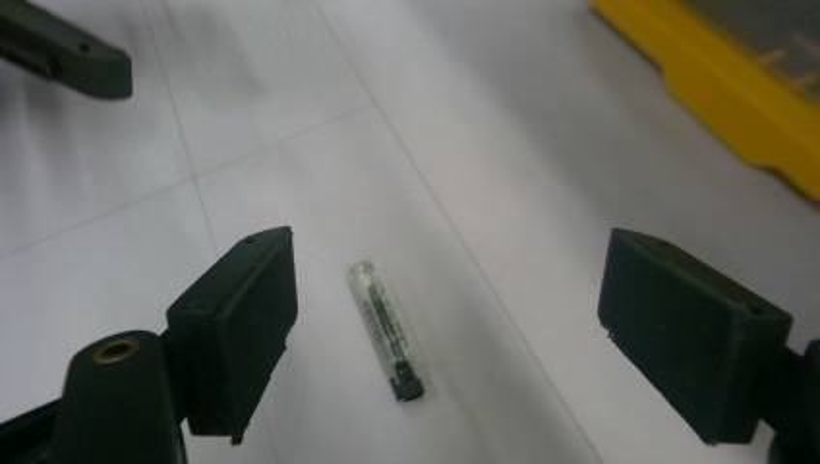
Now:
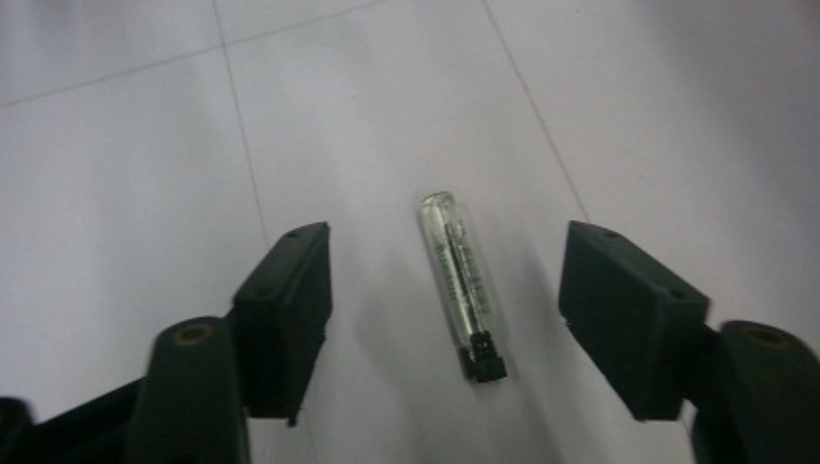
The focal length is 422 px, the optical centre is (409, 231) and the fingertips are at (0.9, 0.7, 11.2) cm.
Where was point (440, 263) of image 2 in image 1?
[367, 313]
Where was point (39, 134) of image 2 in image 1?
[53, 264]
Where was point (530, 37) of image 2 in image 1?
[422, 139]
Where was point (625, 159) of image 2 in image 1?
[501, 216]
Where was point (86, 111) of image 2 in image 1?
[89, 241]
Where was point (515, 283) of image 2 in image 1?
[429, 325]
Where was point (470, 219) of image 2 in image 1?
[389, 280]
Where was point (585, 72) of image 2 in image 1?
[464, 158]
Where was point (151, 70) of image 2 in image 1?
[140, 203]
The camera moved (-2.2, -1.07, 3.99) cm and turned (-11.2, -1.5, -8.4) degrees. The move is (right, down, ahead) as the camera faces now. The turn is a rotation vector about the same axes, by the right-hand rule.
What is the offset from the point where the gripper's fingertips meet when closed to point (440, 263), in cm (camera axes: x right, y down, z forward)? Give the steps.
Match in image 1: (367, 313)
Lens distortion: small
With the camera's turn undone = (367, 313) rotated by (11.2, 1.5, 8.4) degrees = (373, 224)
Parallax in x = 373 − 440 = -67 px
Pixels from centre = 373 − 409 = -36 px
Depth = (focal length × move right − pixels from centre × move ahead) / parallax = (422 × (-2.2) − (-36) × 3.99) / (-67) = (-928.4 − (-143.64)) / (-67) = -784.76 / (-67) = 11.7 cm
Right of the camera = (x − centre x) × depth / focal length = (440 − 409) × 11.7 / 422 = 0.9 cm
Down from the camera = (y − centre y) × depth / focal length = (263 − 231) × 11.7 / 422 = 0.9 cm
From the fingertips = (right, down, depth) − fingertips = (0.9, 0.9, 11.7) − (0.9, 0.7, 11.2) = (0.0, 0.2, 0.5) cm
Is that point where the fingertips would close? yes
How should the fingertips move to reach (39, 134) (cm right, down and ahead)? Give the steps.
Match in image 1: (53, 264)
Lens distortion: small
With the camera's turn undone = (53, 264) rotated by (11.2, 1.5, 8.4) degrees = (71, 130)
Parallax in x = 71 − 39 = 32 px
Pixels from centre = 71 − 409 = -338 px
Depth = (focal length × move right − pixels from centre × move ahead) / parallax = (422 × (-2.2) − (-338) × 3.99) / 32 = (-928.4 − (-1348.62)) / 32 = 420.22 / 32 = 13.1 cm
Right of the camera = (x − centre x) × depth / focal length = (39 − 409) × 13.1 / 422 = -11.5 cm
Down from the camera = (y − centre y) × depth / focal length = (134 − 231) × 13.1 / 422 = -3.0 cm
From the fingertips = (right, down, depth) − fingertips = (-11.5, -3.0, 13.1) − (0.9, 0.7, 11.2) = (-12.4, -3.7, 1.9) cm
Is that point where the fingertips would close? no
